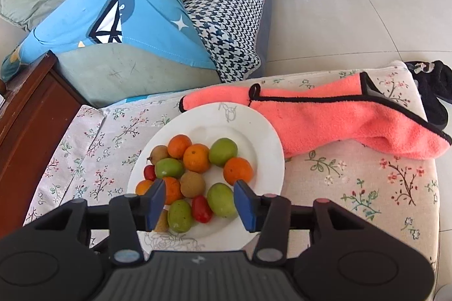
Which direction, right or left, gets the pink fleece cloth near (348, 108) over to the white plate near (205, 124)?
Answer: Left
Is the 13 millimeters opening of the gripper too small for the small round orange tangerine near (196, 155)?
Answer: Yep
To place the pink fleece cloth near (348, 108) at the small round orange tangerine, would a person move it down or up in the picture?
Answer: Down
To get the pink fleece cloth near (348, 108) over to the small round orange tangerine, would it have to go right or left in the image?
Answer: Left
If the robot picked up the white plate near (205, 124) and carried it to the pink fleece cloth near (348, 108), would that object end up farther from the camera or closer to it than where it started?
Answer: Closer
